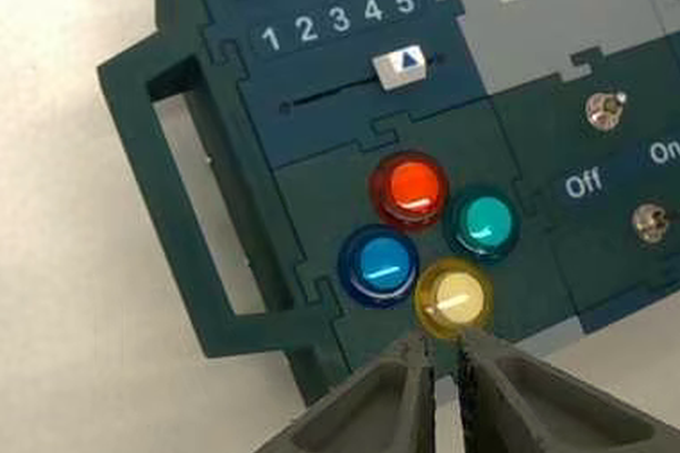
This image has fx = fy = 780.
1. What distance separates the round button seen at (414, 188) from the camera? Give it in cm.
30.9 centimeters.
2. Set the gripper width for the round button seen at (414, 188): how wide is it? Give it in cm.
3.1 centimeters.
